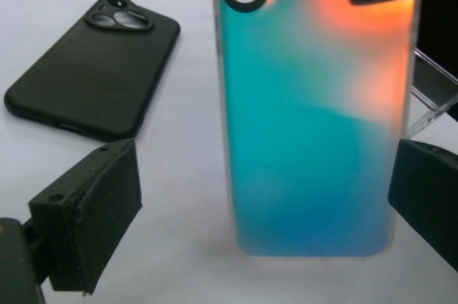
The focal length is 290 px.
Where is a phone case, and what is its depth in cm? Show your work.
Pixel: (83, 92)
Endpoints: (51, 48), (152, 90)
Size in the image = sqrt((152 - 51)^2 + (90 - 48)^2) = 109 px
Real size: about 7.5 cm
Depth = focal length * real size / size in the image = 290 * 7.5 / 109 = 20.0 cm
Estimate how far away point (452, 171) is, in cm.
7.6
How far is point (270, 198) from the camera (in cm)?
13.3
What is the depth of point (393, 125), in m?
0.12
